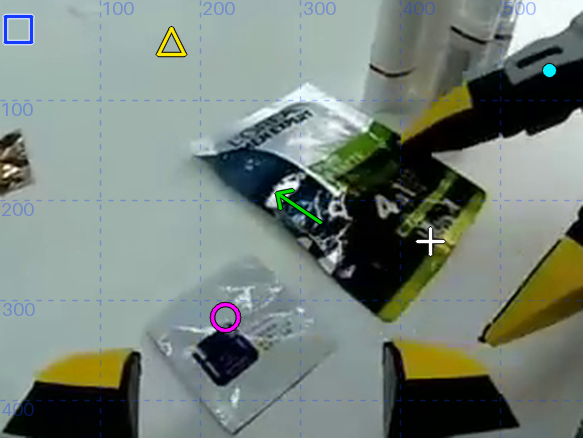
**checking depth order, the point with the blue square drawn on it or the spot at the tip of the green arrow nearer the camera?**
spot at the tip of the green arrow

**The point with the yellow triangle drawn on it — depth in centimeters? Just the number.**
35.1

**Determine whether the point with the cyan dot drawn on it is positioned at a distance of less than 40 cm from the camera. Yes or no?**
yes

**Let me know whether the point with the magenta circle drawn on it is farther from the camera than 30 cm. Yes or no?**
no

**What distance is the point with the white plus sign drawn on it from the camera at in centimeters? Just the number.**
22.2

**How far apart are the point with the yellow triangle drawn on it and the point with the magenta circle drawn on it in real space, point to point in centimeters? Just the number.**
28.7

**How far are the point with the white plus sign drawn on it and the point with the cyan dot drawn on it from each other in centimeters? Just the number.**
11.3

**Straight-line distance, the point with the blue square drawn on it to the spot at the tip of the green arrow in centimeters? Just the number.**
39.3

